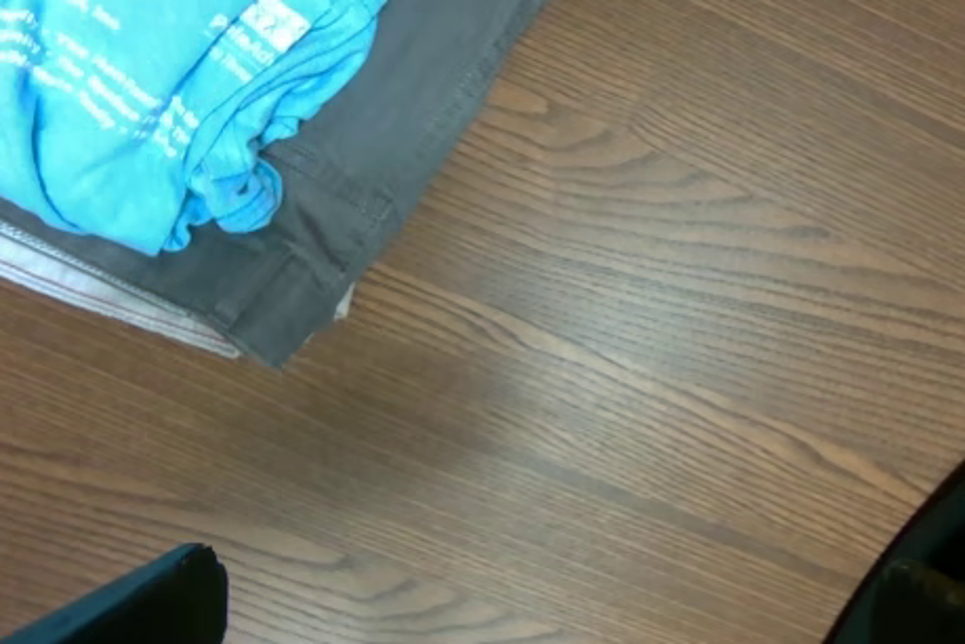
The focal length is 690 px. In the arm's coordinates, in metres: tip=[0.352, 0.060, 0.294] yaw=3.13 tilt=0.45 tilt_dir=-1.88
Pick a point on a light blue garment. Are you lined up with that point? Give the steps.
Light blue garment: at (99, 81)
Going straight down, the gripper lands at: (476, 388)
Gap right in the picture: about -0.158 m
Gap up in the picture: about 0.134 m
Picture right, in the arm's axes = (cos(yaw), sin(yaw)) = (cos(3.13), sin(3.13)) = (-1.000, 0.012)
Picture up, in the arm's axes = (-sin(yaw), cos(yaw)) = (-0.012, -1.000)
Move = gap right * picture right + gap up * picture up = -0.158 * (-1.000, 0.012) + 0.134 * (-0.012, -1.000) = (0.156, -0.136) m
Target = tip + move = (0.352, 0.060) + (0.156, -0.136) = (0.508, -0.076) m
Length of the move = sqrt(0.156^2 + (-0.136)^2) = 0.207 m
Lined up (within 0.02 m)? 0.207 >= 0.02, so no
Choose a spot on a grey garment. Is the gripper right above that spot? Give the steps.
Grey garment: at (263, 280)
Going straight down, the gripper lands at: (476, 388)
Gap right in the picture: about -0.098 m
Gap up in the picture: about 0.055 m
Picture right, in the arm's axes = (cos(yaw), sin(yaw)) = (cos(3.13), sin(3.13)) = (-1.000, 0.012)
Picture up, in the arm's axes = (-sin(yaw), cos(yaw)) = (-0.012, -1.000)
Move = gap right * picture right + gap up * picture up = -0.098 * (-1.000, 0.012) + 0.055 * (-0.012, -1.000) = (0.097, -0.056) m
Target = tip + move = (0.352, 0.060) + (0.097, -0.056) = (0.449, 0.004) m
Length of the move = sqrt(0.097^2 + (-0.056)^2) = 0.112 m
Lined up (within 0.02 m)? 0.112 >= 0.02, so no
